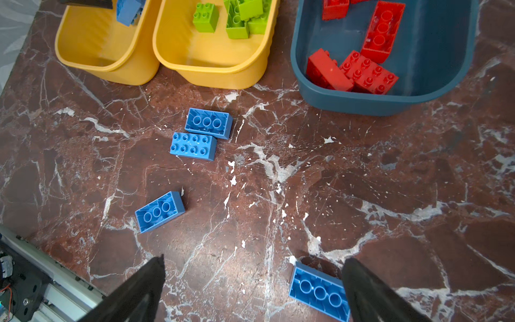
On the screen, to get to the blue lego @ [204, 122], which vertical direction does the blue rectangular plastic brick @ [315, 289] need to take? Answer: up
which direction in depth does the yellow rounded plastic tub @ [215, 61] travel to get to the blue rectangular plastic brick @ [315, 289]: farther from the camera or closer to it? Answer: closer
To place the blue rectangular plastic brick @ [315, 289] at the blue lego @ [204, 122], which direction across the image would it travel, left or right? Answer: left
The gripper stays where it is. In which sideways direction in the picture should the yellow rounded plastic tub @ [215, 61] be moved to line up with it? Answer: right
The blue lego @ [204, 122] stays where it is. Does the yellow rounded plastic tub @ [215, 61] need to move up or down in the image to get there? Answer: down
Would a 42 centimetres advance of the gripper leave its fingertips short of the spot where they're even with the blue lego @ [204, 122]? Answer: no
